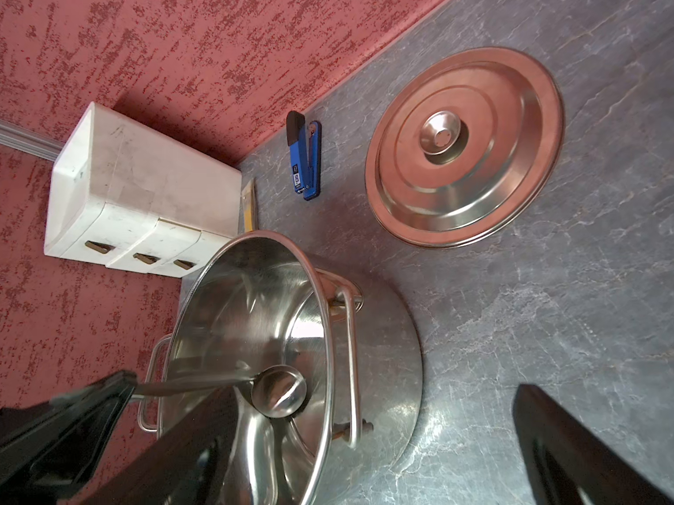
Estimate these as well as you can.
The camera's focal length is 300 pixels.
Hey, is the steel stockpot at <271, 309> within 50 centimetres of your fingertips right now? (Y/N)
Y

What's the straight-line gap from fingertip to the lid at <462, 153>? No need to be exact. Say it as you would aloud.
thirty-two centimetres

